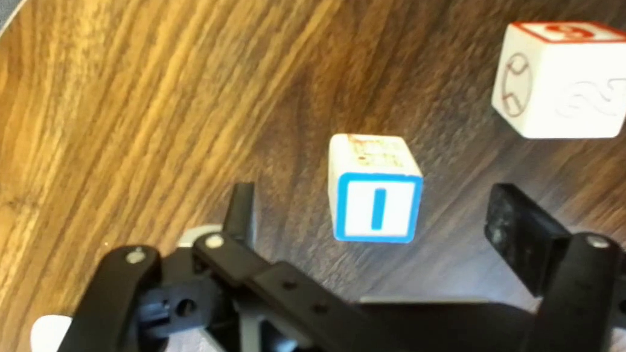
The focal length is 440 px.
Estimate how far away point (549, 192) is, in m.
0.186
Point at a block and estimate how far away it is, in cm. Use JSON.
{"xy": [571, 61], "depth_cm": 13.0}
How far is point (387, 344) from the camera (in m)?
0.073
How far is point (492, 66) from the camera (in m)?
0.161
